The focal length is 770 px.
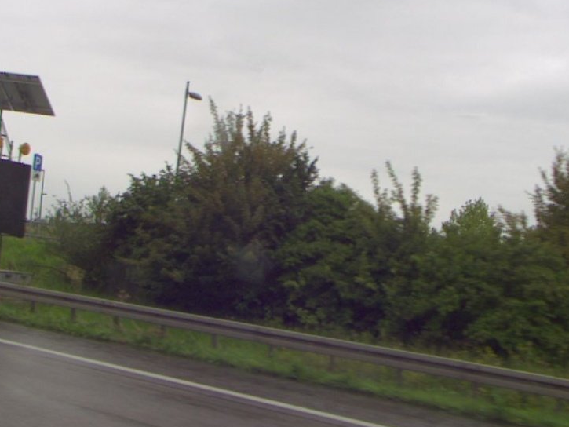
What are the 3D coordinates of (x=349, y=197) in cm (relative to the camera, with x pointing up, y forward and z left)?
(40, 2072, -171)

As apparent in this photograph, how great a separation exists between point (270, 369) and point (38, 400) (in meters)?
6.39

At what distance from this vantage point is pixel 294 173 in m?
21.1

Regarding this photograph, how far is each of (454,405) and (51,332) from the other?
8.93 metres

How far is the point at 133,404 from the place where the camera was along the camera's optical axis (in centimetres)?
855

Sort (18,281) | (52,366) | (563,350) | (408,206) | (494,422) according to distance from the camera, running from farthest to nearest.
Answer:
(18,281)
(408,206)
(563,350)
(494,422)
(52,366)

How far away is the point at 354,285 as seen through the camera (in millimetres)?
19149

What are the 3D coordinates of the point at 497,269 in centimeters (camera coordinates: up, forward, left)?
(-122, 1729, -470)

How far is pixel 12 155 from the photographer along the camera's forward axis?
22178mm

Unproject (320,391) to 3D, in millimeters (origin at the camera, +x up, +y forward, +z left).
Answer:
(-3021, 13504, -638)

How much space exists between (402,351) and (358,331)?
3.33m

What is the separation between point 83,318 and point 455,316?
340 inches

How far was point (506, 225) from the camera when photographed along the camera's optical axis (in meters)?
19.6

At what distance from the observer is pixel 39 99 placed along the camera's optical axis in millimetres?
22418

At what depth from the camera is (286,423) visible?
8.74m

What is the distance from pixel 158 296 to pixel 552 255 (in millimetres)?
10107

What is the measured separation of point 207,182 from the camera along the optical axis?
20299mm

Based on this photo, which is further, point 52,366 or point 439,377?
point 439,377

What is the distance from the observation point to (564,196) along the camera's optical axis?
19.3m

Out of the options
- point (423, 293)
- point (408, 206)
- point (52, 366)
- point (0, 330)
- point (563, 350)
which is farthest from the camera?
point (408, 206)

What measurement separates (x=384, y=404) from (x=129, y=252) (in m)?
14.3

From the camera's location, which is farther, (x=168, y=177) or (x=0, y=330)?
(x=168, y=177)
